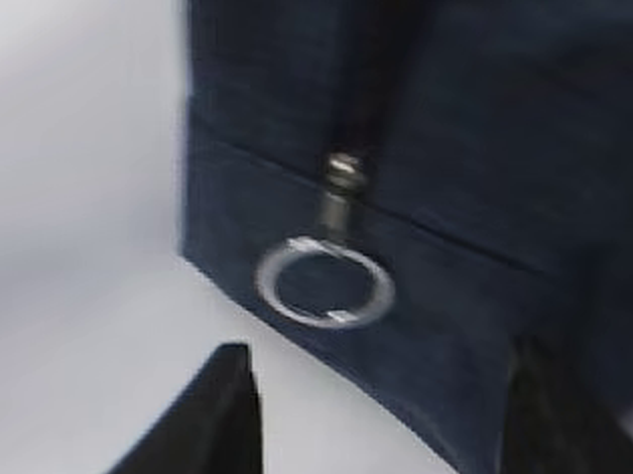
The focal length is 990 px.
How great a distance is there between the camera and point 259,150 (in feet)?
0.734

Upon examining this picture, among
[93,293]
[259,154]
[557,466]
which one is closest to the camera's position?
[557,466]

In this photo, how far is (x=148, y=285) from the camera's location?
0.302 metres

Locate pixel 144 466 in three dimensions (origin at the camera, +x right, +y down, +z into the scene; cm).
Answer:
(-1.5, 2.0, 9.0)

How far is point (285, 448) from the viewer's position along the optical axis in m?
0.269

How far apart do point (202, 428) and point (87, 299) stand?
0.212 metres

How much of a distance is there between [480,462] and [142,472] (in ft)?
0.572

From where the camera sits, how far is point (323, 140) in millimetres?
207

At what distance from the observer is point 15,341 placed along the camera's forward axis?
0.958 ft

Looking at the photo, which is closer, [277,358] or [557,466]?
[557,466]

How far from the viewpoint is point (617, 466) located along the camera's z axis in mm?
87

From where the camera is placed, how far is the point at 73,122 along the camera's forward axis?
345mm

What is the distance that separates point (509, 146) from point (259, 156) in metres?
0.068

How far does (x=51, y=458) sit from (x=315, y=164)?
11.6cm

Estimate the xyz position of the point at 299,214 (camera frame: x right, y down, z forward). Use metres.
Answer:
(-0.004, -0.005, 0.228)

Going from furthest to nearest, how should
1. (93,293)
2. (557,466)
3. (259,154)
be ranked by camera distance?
(93,293) → (259,154) → (557,466)

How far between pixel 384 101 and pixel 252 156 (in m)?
0.046

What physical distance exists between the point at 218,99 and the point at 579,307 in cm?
9.0

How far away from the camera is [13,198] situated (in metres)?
0.325

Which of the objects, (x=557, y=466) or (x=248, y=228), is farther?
(x=248, y=228)

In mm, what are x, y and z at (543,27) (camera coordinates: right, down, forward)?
(37, -34, 158)

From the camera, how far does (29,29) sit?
37.5 cm
